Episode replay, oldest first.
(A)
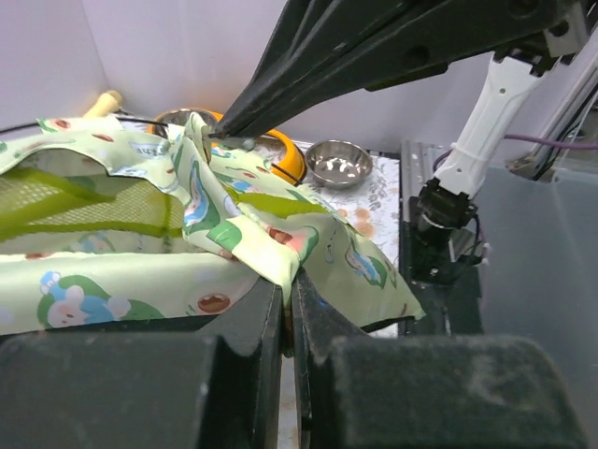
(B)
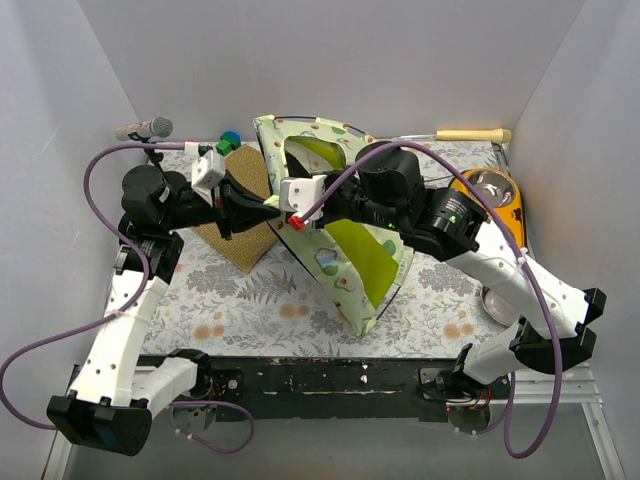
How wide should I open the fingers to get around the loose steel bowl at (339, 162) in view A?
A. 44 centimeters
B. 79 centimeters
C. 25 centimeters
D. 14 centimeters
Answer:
D
